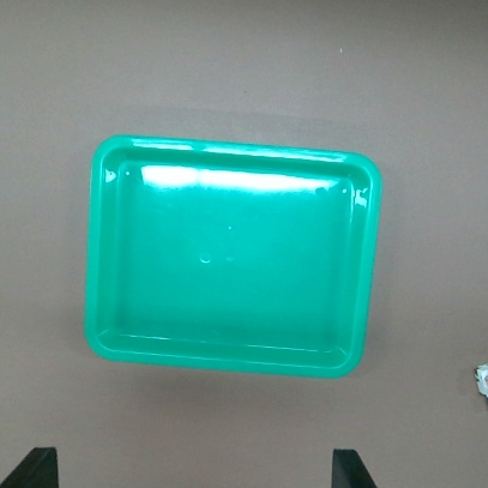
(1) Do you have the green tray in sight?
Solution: Yes
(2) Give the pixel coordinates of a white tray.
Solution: This photo doesn't show any white tray.
